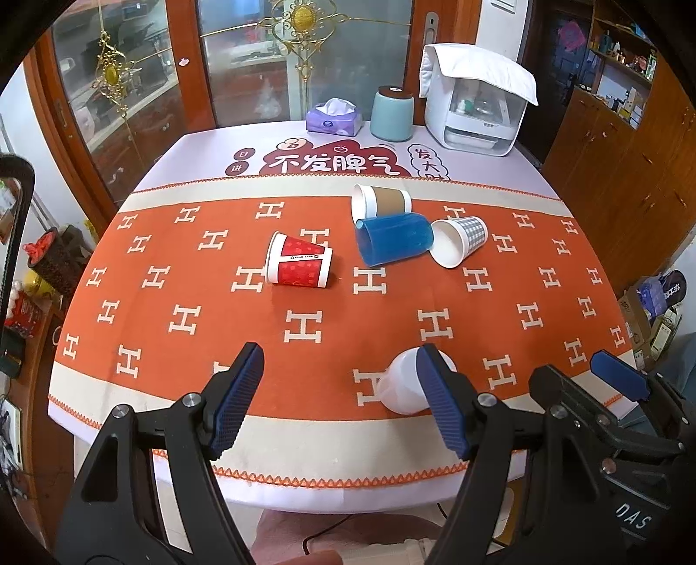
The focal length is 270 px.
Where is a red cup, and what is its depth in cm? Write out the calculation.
Position in the image: (299, 265)
Endpoints: (266, 256), (330, 268)
Size in the image = sqrt((330 - 266)^2 + (268 - 256)^2) = 65 px
Actual size: about 8.0 cm
Distance = focal length * actual size / size in the image = 270 * 8.0 / 65 = 33.2 cm
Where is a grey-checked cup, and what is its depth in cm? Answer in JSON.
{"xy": [458, 240], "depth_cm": 36.1}
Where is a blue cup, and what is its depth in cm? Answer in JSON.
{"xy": [394, 237], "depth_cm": 36.2}
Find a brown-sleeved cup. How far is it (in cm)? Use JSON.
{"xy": [382, 201], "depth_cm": 39.8}
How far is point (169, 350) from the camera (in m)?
0.305
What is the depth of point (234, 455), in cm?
23.6
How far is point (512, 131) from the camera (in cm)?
56.2
